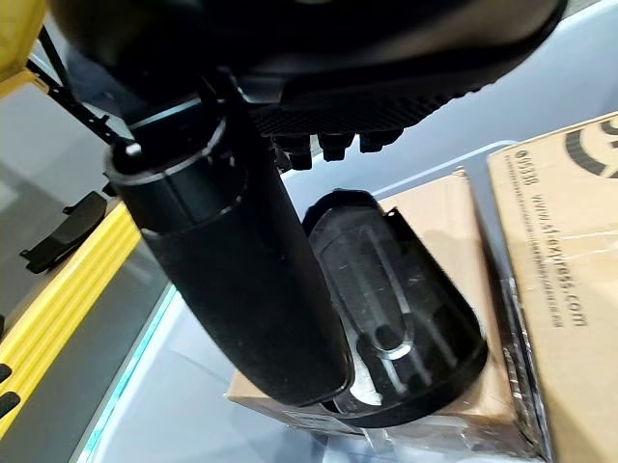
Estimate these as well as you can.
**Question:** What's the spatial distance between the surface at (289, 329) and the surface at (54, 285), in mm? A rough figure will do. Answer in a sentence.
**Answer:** The estimated distance from the surface at (54, 285) to the surface at (289, 329) is 493 mm.

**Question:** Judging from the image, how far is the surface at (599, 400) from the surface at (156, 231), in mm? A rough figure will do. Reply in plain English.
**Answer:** Straight-line distance, the surface at (599, 400) to the surface at (156, 231): 196 mm.

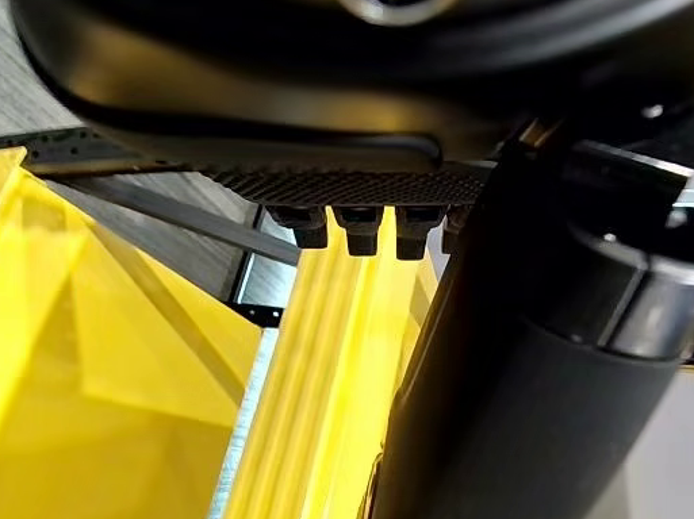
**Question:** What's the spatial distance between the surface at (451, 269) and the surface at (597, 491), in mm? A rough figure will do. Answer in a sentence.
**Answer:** The estimated distance from the surface at (597, 491) to the surface at (451, 269) is 42 mm.

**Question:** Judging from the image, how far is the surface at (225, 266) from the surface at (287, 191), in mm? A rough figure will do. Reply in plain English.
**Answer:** Straight-line distance, the surface at (225, 266) to the surface at (287, 191): 886 mm.

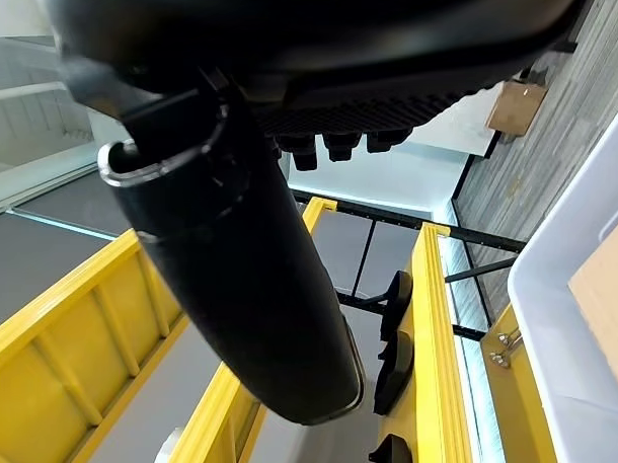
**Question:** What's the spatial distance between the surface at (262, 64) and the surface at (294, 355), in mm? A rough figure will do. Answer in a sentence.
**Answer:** The estimated distance from the surface at (294, 355) to the surface at (262, 64) is 60 mm.

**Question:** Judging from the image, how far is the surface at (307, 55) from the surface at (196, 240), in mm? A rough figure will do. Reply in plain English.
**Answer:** Straight-line distance, the surface at (307, 55) to the surface at (196, 240): 36 mm.

